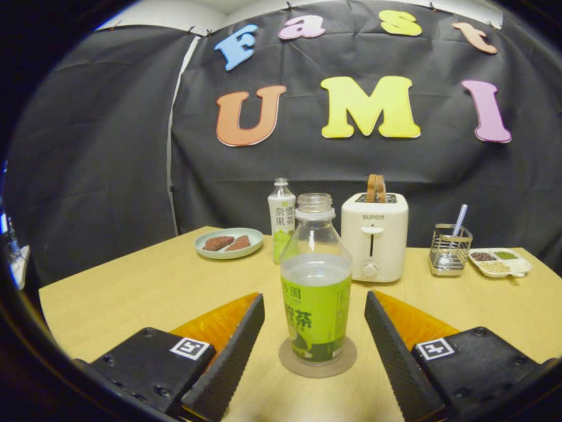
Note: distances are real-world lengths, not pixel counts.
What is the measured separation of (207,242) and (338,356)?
0.547 metres

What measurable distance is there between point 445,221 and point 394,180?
0.232 m

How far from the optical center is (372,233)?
350 mm

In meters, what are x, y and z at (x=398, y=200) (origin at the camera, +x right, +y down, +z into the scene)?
(0.251, -0.026, 0.408)

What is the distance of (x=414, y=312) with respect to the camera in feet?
0.309

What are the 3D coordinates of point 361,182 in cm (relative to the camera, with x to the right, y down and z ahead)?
(25.3, -10.6, 63.6)

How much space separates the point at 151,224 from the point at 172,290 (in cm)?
65.9

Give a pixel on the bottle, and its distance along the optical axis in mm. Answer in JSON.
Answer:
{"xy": [316, 287], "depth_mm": 152}

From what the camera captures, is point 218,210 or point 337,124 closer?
point 337,124

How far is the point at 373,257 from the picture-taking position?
36.2 cm

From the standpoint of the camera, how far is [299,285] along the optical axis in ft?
0.513

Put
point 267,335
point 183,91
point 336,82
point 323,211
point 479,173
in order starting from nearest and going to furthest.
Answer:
point 323,211 < point 267,335 < point 479,173 < point 336,82 < point 183,91

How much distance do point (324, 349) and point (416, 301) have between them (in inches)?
8.88

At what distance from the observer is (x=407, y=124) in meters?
0.534

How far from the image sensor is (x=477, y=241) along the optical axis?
0.468 meters

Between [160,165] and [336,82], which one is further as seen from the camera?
[160,165]

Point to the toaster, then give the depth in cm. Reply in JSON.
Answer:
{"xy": [374, 236], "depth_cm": 35.6}

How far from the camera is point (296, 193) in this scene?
0.735m

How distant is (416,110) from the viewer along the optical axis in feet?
1.664
